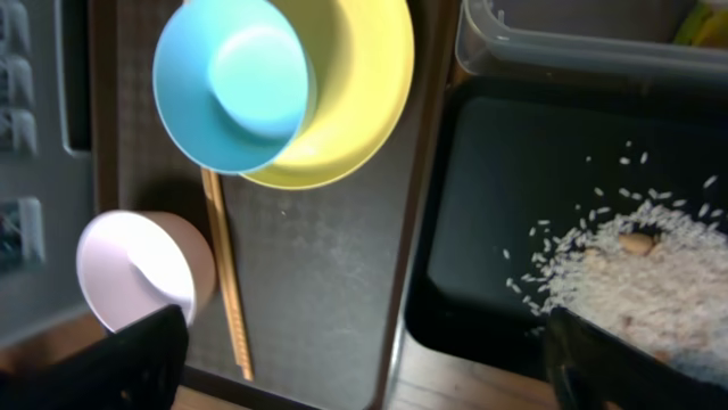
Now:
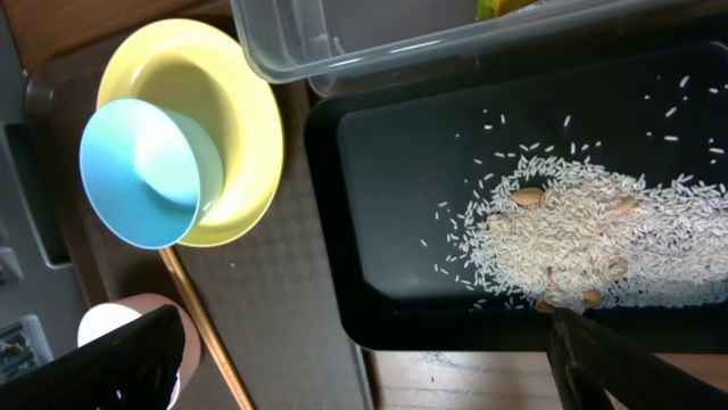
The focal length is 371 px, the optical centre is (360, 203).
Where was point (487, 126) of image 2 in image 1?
[624, 160]
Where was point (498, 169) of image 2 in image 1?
[617, 206]
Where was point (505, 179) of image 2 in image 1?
[619, 218]
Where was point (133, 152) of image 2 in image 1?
[212, 54]
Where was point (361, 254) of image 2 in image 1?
[433, 245]
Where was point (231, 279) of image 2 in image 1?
[275, 227]
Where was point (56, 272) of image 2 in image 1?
[71, 158]
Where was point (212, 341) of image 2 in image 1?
[229, 285]
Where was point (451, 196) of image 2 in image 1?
[555, 217]
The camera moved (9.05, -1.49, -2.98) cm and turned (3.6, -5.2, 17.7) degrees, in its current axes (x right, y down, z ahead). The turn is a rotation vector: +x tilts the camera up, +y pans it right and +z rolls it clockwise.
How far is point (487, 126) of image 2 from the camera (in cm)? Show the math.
Match in image 1: (624, 160)
Lens distortion: small
With the camera's turn undone = (624, 160) rotated by (-3.6, 5.2, -17.7) degrees = (650, 93)
Disparity in x = 650 - 487 = 163 px
Pixels from centre = 650 - 360 = 290 px
Depth = (focal length · move right - pixels from centre · move ahead) / disparity = (371 · 9.05 - 290 · (-2.98)) / 163 = (3357.55 - (-864.2)) / 163 = 4221.75 / 163 = 25.9 cm
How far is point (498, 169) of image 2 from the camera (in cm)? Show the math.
Match in image 1: (617, 206)
Lens distortion: small
With the camera's turn undone = (617, 206) rotated by (-3.6, 5.2, -17.7) degrees = (660, 141)
Disparity in x = 660 - 498 = 162 px
Pixels from centre = 660 - 360 = 300 px
Depth = (focal length · move right - pixels from centre · move ahead) / disparity = (371 · 9.05 - 300 · (-2.98)) / 162 = (3357.55 - (-894)) / 162 = 4251.55 / 162 = 26.2 cm
